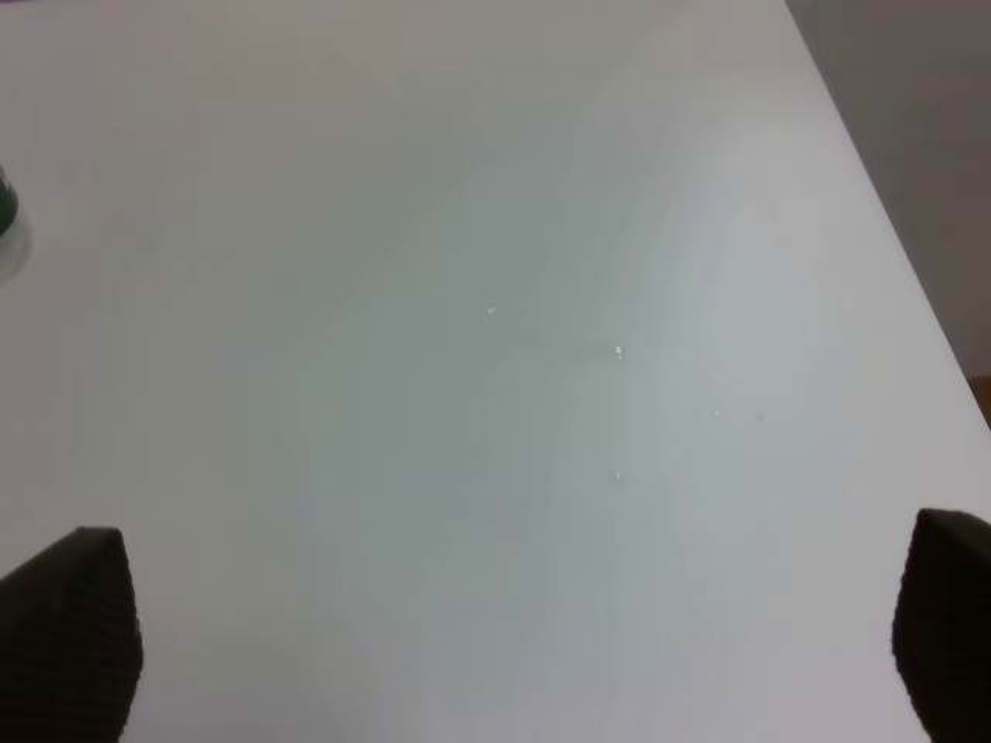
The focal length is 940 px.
How far in the gripper's pointing direction does the bottle lie beyond the fingertips? (Unit: cm) Round it. Reply in plain English. Something like 35 centimeters.
How far should I advance the hand so its fingertips are level with the green label? (Unit: cm) Round it. Reply in plain English. 34 centimeters in the pointing direction.
side-to-side offset of the green label from fingertips
(Unit: cm) Round it. Reply in plain English. 22 centimeters to the left or so.
lateral delta fingertips to the bottle
(Unit: cm) Round it. Reply in plain English. 22 centimeters to the left, more or less.
